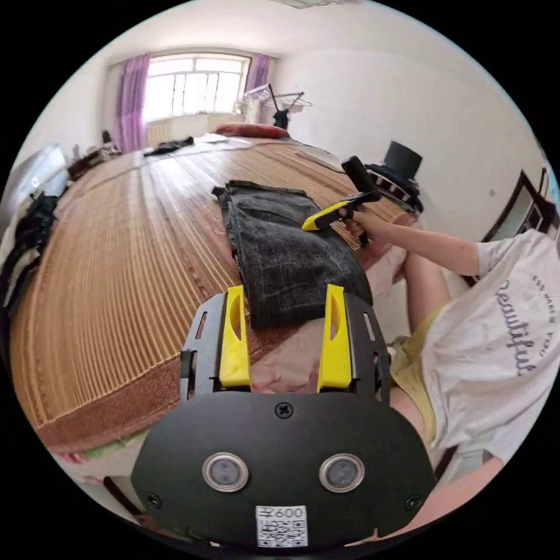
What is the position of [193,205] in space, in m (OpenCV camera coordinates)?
(-0.337, -0.303, 0.534)

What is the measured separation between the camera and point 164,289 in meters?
0.322

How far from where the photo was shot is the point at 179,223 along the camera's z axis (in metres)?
0.464

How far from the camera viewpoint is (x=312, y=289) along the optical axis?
1.197 feet

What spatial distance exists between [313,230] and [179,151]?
155.3cm

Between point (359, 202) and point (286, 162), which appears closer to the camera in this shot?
point (359, 202)

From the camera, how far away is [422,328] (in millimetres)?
567

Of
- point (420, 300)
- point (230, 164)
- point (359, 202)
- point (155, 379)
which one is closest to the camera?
point (155, 379)

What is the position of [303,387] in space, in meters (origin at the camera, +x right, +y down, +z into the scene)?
(0.057, 0.283, 0.402)

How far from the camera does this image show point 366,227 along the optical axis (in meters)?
0.457

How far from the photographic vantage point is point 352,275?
1.278ft

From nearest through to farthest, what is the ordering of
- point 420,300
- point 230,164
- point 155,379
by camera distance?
point 155,379 < point 420,300 < point 230,164

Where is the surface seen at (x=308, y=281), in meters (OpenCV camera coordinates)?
(0.059, -0.009, 0.370)

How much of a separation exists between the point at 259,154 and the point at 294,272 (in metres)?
1.329

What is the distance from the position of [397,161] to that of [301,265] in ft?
11.229

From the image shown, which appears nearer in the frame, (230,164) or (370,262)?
(370,262)

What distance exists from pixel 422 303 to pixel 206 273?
92.4 cm

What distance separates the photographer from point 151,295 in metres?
0.306

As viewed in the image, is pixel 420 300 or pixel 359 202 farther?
pixel 420 300

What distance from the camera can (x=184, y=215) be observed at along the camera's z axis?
492 millimetres

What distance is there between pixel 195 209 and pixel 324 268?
1.646 feet

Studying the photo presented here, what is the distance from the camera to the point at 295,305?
329mm

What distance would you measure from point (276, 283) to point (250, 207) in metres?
0.300
